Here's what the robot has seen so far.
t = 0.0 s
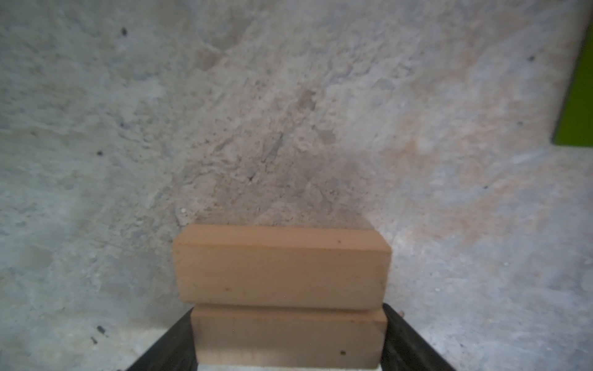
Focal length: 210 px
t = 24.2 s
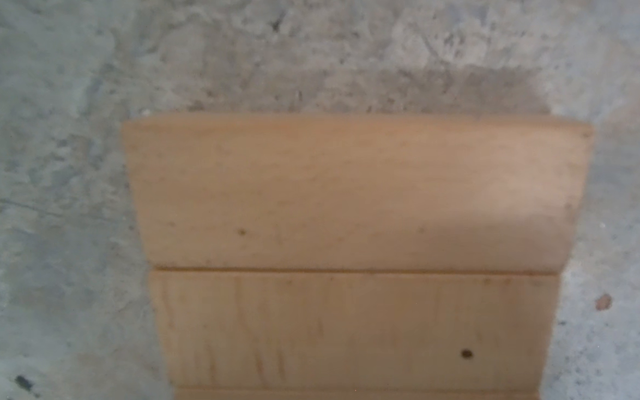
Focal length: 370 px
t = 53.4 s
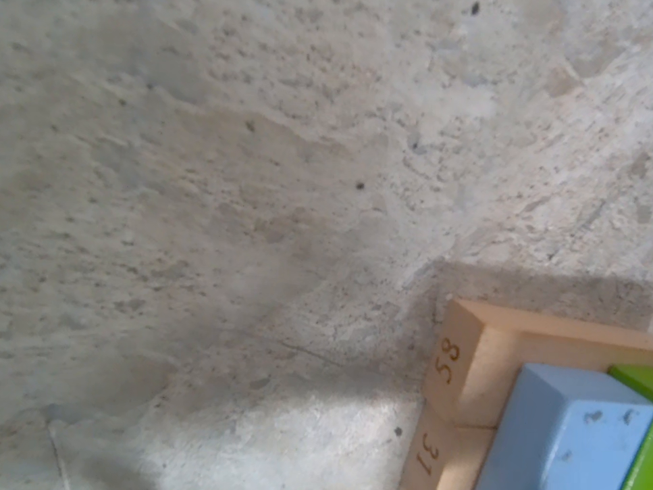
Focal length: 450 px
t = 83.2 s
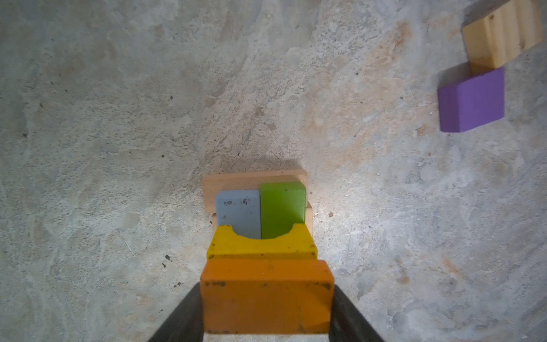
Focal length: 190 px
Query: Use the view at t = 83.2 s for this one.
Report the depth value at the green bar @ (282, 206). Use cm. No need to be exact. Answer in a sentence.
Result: The picture puts the green bar @ (282, 206) at a depth of 12 centimeters.
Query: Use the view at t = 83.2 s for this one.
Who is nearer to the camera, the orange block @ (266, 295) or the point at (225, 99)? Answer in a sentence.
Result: Checking the orange block @ (266, 295) against the point at (225, 99), the one with less depth is the orange block @ (266, 295).
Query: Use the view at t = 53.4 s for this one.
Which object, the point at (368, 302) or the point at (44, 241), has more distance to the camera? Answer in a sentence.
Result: Seen from the camera, of the point at (368, 302) and the point at (44, 241) the further one is the point at (368, 302).
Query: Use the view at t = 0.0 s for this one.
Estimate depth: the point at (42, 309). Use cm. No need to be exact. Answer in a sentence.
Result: Measured from the camera, the point at (42, 309) is 10 centimeters away.
